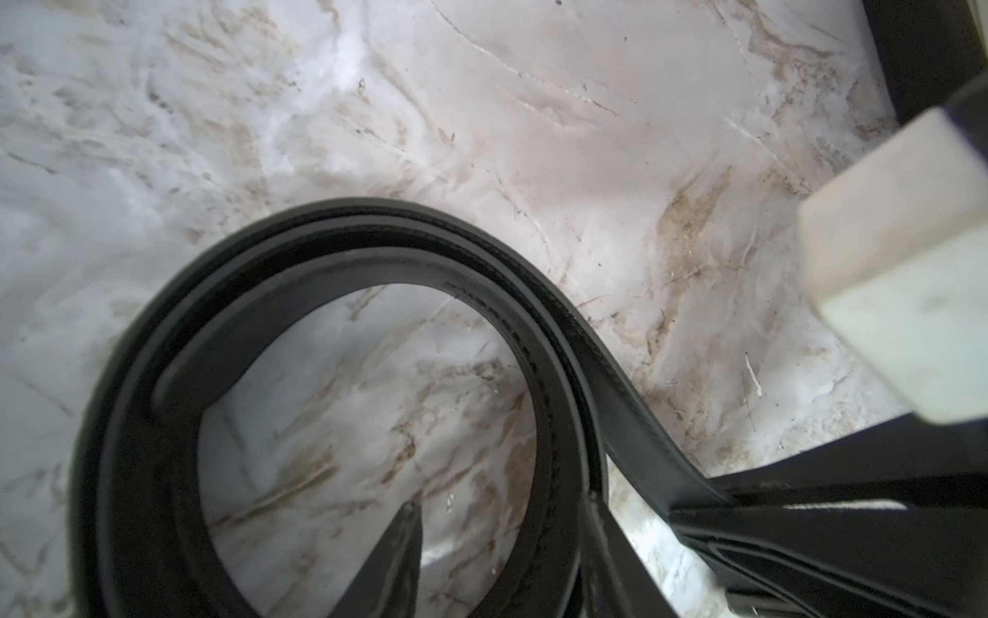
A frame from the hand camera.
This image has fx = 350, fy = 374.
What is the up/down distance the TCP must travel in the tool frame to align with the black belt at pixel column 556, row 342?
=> up by 36 millimeters
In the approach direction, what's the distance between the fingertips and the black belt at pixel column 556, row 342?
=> 27 millimeters
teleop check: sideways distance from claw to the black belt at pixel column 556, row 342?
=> right by 20 millimeters
